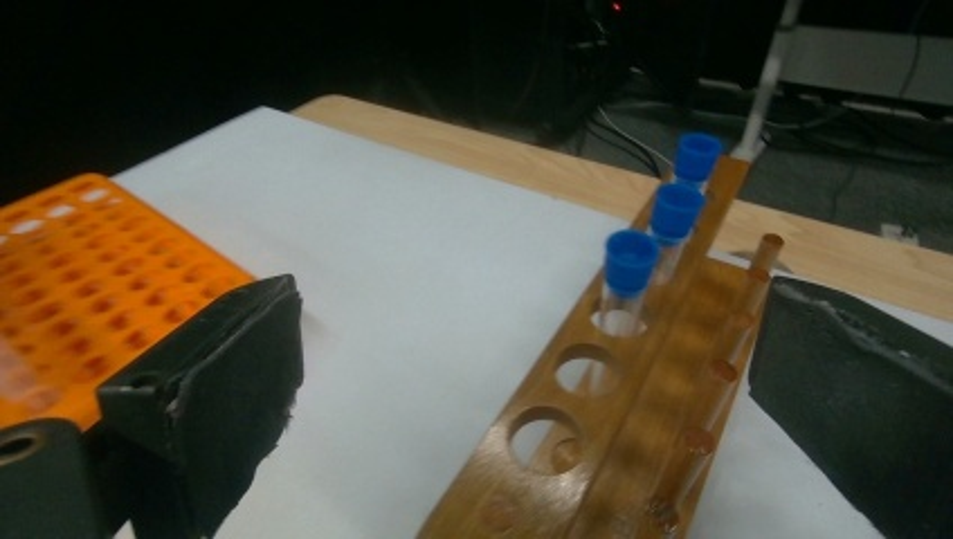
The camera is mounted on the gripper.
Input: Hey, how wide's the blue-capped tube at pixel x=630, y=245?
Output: 1.2cm.
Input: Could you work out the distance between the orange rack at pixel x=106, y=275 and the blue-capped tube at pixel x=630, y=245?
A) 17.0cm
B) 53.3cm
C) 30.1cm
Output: C) 30.1cm
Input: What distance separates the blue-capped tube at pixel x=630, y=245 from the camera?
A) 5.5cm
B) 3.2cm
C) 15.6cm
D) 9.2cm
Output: C) 15.6cm
